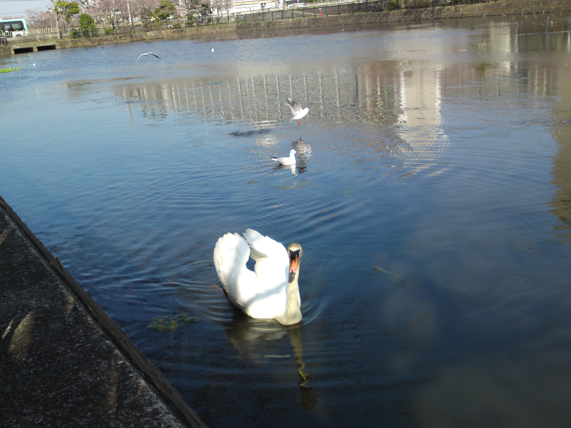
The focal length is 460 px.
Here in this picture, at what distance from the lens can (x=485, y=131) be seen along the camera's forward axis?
8195 millimetres

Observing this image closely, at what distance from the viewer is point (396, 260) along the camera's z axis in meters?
4.53

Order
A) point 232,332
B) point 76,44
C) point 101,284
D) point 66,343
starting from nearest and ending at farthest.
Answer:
point 66,343
point 232,332
point 101,284
point 76,44

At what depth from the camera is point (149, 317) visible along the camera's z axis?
12.7 feet

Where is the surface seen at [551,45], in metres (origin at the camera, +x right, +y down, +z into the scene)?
(10.46, -6.65, 18.06)

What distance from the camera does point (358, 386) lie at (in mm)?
3037

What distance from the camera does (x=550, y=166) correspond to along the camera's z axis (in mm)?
6355

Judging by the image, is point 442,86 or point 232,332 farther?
point 442,86

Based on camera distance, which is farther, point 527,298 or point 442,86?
point 442,86

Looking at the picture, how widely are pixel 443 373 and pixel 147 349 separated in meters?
2.15

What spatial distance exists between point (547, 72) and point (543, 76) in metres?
0.61

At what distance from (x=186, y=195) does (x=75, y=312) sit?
3.98m

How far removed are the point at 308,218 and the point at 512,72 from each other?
434 inches

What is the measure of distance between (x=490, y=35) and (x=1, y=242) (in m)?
26.9

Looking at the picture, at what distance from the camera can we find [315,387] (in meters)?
3.05

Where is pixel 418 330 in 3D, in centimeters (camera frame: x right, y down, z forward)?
(103, 90, 354)

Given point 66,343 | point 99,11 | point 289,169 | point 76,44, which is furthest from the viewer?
point 99,11

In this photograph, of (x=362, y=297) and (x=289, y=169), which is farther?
(x=289, y=169)

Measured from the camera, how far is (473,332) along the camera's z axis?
137 inches

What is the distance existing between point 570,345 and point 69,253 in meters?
4.83

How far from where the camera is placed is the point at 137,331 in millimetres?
3693

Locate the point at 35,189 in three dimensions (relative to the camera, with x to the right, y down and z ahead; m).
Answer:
(-4.04, -0.40, 7.42)

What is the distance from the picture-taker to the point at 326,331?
363cm
